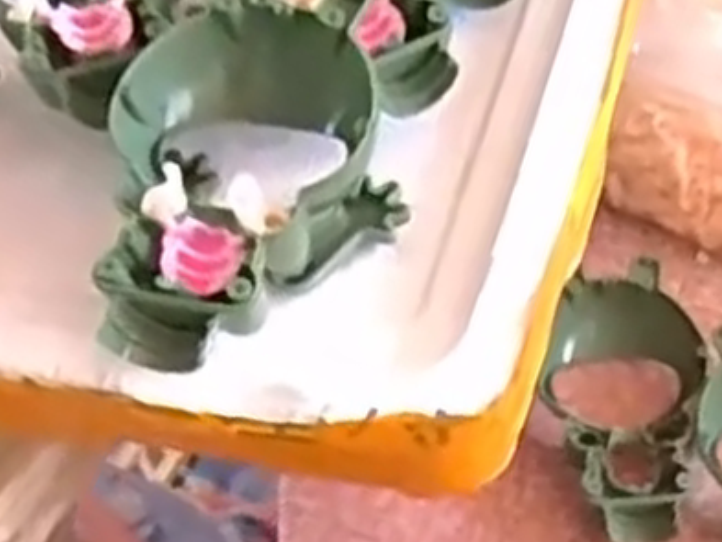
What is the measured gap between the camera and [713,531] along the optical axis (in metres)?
0.409

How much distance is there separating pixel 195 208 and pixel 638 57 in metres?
0.219

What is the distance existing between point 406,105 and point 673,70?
16.2cm

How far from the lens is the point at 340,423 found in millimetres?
281

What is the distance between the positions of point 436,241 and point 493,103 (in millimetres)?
51

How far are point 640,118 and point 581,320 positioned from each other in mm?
87

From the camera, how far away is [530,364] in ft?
0.953

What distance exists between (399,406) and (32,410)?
0.337 ft

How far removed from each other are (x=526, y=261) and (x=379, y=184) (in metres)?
0.051

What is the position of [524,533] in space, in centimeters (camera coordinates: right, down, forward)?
(5.3, 8.6, 41.8)

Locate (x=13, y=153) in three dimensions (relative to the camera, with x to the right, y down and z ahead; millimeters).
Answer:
(-89, -30, 374)

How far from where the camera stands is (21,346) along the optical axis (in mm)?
302

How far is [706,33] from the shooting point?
1.501 ft

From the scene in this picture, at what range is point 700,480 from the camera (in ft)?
1.364

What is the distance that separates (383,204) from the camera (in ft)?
1.085

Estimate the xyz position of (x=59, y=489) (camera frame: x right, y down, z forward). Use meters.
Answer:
(-0.073, 0.055, 0.342)

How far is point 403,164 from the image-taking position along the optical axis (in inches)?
13.52

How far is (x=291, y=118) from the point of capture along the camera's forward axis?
33.6 cm
